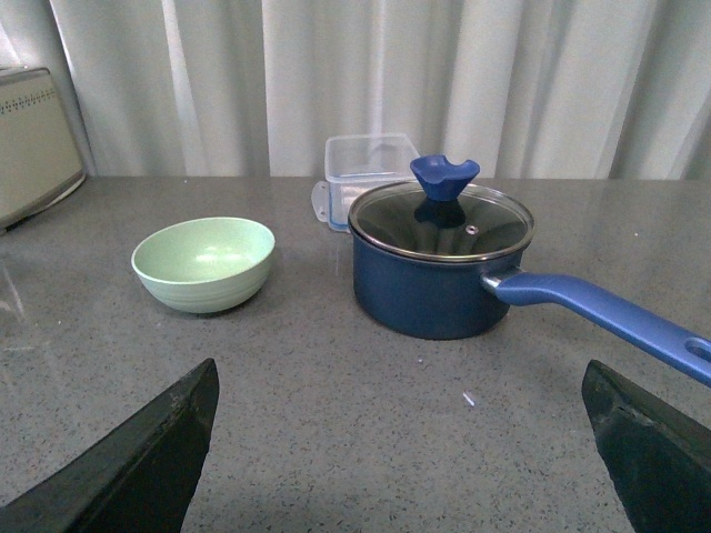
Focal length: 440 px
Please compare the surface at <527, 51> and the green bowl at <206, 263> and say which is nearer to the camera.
The green bowl at <206, 263>.
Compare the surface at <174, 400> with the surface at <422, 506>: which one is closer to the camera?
The surface at <174, 400>.
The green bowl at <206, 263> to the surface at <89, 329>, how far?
Approximately 130 mm.
